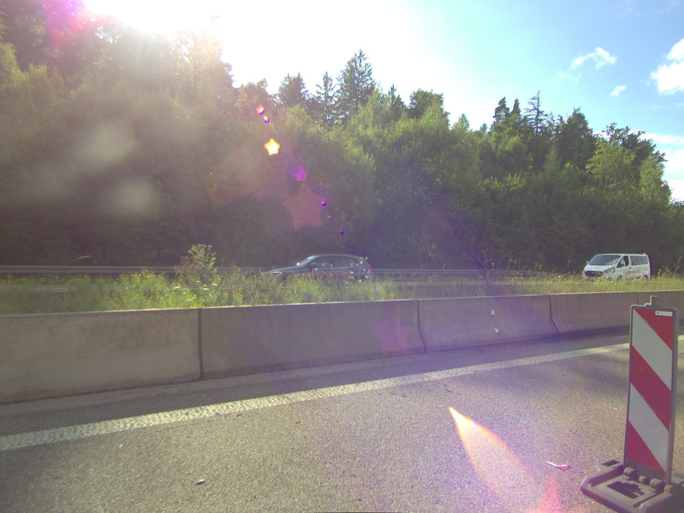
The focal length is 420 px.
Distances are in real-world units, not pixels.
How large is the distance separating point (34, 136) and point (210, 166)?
28.3 ft

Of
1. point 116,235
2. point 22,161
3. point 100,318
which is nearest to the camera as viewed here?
point 100,318

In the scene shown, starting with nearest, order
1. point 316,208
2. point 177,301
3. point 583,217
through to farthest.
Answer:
point 177,301, point 316,208, point 583,217

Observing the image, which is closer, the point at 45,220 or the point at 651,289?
the point at 651,289

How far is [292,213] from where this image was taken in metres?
28.6

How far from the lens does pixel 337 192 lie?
98.4 ft

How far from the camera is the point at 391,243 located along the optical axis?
34446mm

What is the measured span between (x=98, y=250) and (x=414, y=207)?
21236 millimetres

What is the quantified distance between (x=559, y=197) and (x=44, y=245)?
145ft

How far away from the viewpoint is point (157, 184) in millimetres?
24338

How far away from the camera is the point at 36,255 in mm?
22769

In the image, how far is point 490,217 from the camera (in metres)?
41.8

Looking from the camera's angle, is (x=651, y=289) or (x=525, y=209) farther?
(x=525, y=209)

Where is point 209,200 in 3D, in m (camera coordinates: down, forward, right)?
(-3.24, 25.72, -7.92)

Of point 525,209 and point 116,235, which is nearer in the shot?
point 116,235

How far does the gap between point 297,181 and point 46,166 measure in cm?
1608

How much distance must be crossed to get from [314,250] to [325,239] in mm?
1089

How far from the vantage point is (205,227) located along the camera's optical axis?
27155 millimetres

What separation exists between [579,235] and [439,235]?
19.6 meters

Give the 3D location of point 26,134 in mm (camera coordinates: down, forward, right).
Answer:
(-5854, 21867, -15746)

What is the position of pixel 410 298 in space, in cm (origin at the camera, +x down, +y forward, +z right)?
(68, 708, 117)

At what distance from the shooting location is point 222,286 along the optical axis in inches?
258

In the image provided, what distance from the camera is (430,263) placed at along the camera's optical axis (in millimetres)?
35270
